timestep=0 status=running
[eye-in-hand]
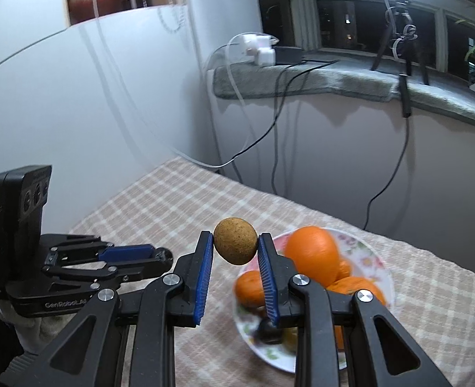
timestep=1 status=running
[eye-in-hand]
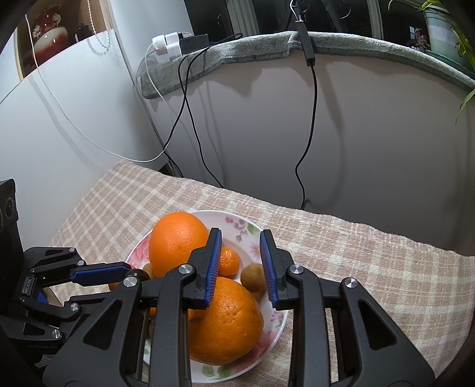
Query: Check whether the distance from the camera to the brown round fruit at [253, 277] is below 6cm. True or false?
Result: False
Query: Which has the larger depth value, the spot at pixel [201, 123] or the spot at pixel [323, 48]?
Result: The spot at pixel [201, 123]
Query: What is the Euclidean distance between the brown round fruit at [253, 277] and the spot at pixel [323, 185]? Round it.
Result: 29cm
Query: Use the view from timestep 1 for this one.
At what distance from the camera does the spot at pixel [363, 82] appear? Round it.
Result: 18cm
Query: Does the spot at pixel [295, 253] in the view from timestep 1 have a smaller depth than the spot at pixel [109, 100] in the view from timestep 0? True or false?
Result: True
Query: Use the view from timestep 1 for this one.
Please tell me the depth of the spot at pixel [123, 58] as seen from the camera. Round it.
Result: 36cm
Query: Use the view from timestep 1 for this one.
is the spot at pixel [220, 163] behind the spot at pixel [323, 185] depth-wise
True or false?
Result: True
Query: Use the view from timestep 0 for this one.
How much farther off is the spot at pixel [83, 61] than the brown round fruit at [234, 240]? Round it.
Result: 17cm
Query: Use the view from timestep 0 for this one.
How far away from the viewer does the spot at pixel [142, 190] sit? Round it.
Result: 45cm
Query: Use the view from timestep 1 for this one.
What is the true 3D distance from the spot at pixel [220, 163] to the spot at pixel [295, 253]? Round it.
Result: 36cm
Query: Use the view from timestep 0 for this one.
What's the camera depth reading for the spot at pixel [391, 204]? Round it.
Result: 38cm
